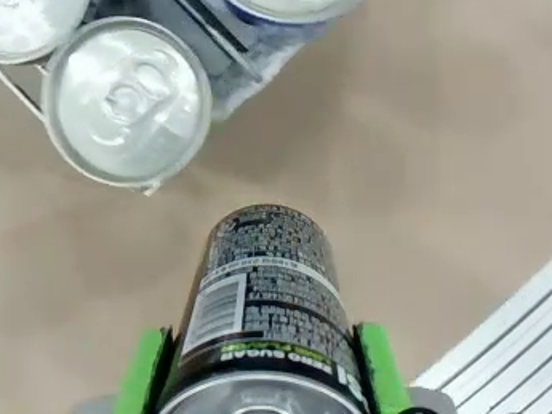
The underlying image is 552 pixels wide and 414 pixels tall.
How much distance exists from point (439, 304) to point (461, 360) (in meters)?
0.194

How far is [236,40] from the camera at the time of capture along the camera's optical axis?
0.917 feet

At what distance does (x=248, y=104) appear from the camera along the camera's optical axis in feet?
0.967

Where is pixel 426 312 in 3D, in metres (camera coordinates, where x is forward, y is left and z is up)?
(0.329, -0.089, -0.063)

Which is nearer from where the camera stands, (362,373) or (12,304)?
(362,373)

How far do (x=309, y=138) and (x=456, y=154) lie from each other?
8.3 centimetres

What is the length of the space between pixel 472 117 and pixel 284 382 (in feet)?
0.774

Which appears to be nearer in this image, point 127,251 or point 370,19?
point 370,19

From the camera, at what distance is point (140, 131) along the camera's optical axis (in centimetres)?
17.3

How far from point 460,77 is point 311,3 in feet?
0.562

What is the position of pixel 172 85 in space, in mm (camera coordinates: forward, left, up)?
(170, 32, 37)

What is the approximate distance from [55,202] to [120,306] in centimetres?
7.0

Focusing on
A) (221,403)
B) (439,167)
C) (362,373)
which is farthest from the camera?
(439,167)

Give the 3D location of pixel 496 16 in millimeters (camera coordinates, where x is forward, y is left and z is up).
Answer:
(288, -122, 103)

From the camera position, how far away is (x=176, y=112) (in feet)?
0.566

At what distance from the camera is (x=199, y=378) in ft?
0.357

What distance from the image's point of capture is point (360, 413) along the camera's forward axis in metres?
0.109

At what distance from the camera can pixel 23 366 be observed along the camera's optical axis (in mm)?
328

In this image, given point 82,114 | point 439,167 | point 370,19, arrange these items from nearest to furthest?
1. point 82,114
2. point 370,19
3. point 439,167

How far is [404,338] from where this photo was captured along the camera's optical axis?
33.2 centimetres

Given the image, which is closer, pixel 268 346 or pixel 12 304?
pixel 268 346

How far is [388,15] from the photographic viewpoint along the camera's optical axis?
0.286m

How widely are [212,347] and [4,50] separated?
0.117 m
